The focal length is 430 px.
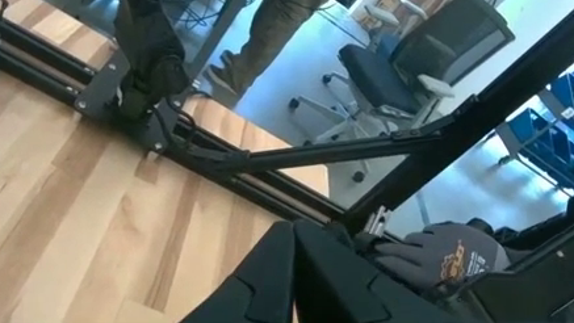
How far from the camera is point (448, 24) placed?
2709 mm

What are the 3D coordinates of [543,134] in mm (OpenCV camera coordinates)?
(2464, -261, 4264)

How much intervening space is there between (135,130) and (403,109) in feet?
6.49

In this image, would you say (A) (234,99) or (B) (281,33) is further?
(A) (234,99)

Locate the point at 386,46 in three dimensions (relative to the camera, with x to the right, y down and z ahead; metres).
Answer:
(0.657, -0.763, 2.869)

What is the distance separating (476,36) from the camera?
259.3 cm

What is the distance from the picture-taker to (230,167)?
587mm

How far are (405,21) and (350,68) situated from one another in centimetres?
90.7

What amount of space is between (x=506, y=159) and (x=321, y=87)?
2.65 meters

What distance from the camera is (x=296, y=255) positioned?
87 millimetres

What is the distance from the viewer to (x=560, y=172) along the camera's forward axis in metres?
4.35

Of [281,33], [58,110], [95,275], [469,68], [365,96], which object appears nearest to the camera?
[95,275]

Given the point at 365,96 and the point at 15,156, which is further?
the point at 365,96

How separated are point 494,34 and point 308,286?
110.55 inches

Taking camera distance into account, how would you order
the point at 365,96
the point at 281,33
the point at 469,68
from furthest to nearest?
1. the point at 469,68
2. the point at 365,96
3. the point at 281,33

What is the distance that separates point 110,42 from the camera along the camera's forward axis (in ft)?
2.18

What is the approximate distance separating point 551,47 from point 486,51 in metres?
2.33

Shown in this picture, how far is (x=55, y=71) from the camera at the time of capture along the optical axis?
1.757 feet

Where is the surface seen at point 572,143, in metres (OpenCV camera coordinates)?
(2.748, -0.172, 4.287)

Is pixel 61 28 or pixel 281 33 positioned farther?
pixel 281 33

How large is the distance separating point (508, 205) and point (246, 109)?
2710 millimetres

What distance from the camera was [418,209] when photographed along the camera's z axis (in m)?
2.84

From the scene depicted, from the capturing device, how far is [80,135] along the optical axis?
19.96 inches
